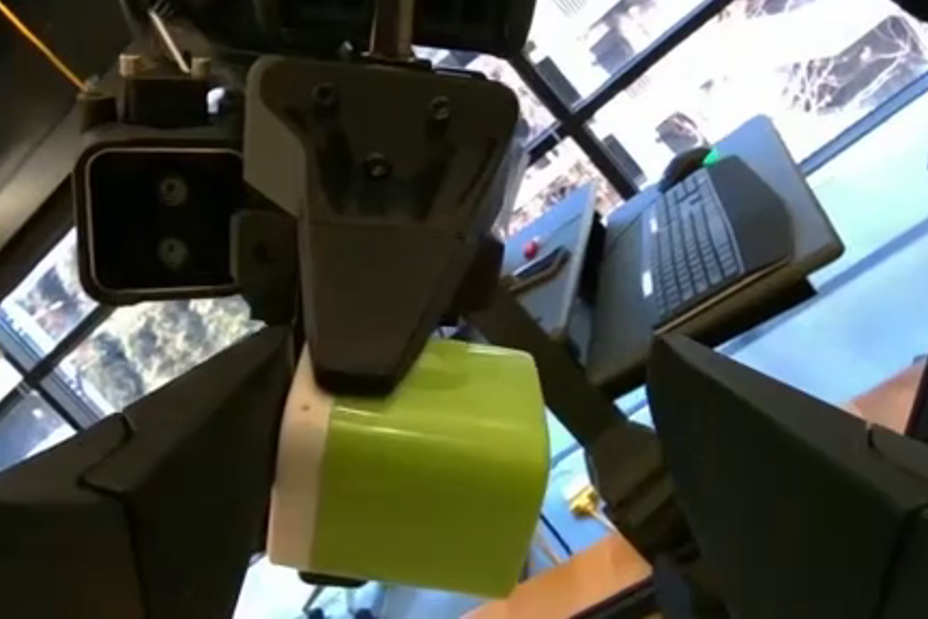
**Question:** How far is the charger from the fingertips, broken down into sideways, up-down and forward-back? Reply in plain English.
**Answer:** That's 0.9 centimeters left, 0.6 centimeters down and 1.7 centimeters back.

